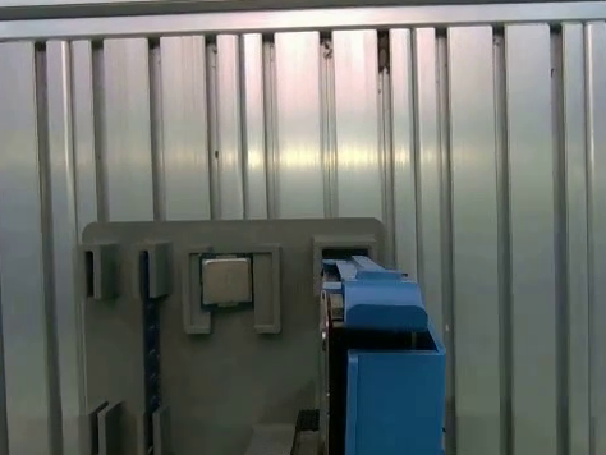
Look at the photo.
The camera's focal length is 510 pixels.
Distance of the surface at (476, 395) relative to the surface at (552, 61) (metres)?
0.241 m

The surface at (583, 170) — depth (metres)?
0.344 m

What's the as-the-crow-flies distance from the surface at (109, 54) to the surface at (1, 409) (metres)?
0.263 m

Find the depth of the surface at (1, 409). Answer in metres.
0.368 m

